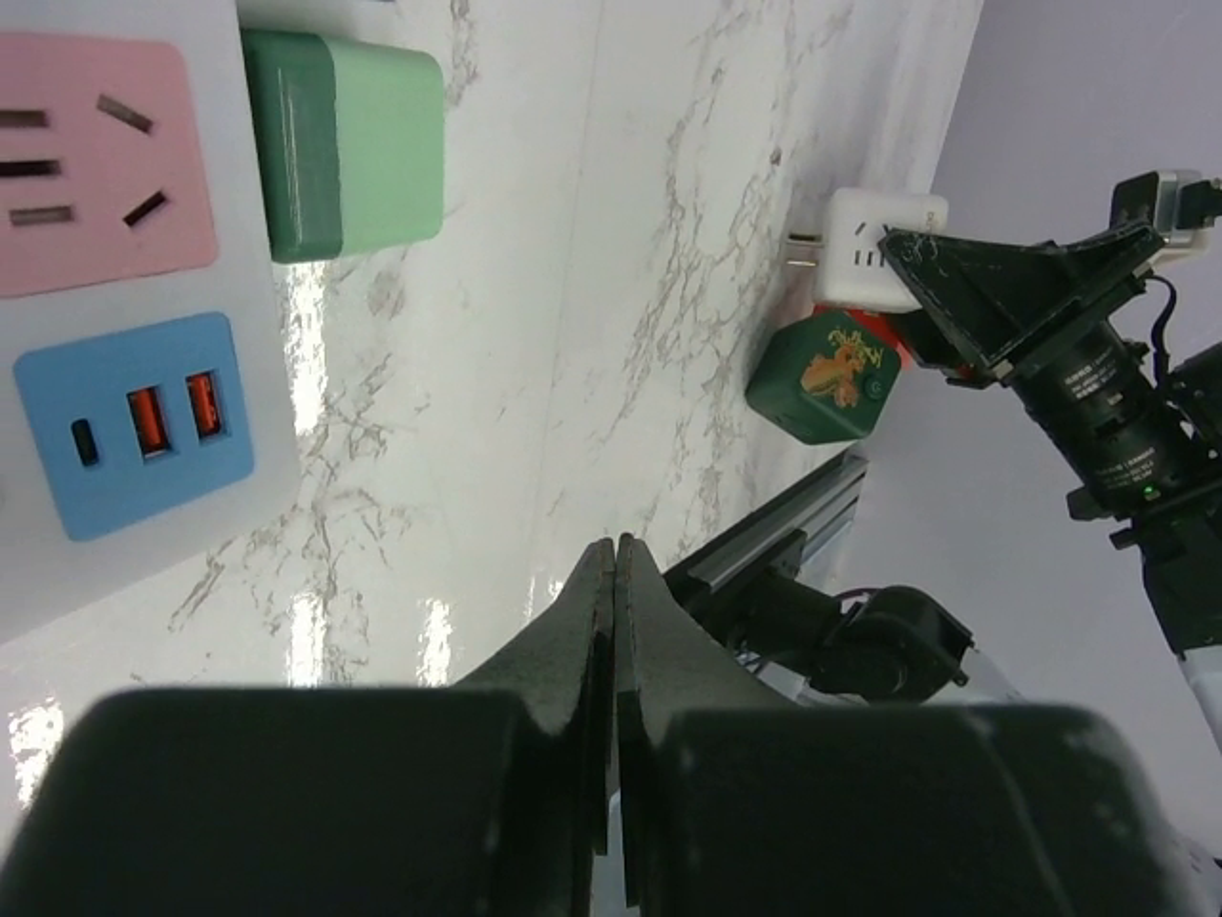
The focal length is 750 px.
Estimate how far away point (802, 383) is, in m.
0.39
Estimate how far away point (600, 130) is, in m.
0.25
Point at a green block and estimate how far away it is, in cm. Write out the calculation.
Location: (821, 383)
Opposite edges: (766, 349), (880, 406)
Span in pixels = sqrt((880 - 766)^2 + (406 - 349)^2) = 127 px
True span ≈ 7.3 cm
Distance = focal length * true span / span in pixels = 750 * 7.3 / 127 = 43.1 cm
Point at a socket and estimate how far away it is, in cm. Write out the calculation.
Location: (104, 186)
Opposite edges: (108, 39), (108, 279)
Span in pixels = 279 - 39 = 240 px
True span ≈ 3.4 cm
Distance = focal length * true span / span in pixels = 750 * 3.4 / 240 = 10.6 cm
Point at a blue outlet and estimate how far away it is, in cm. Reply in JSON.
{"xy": [117, 472], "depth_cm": 12.6}
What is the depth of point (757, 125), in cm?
34.4
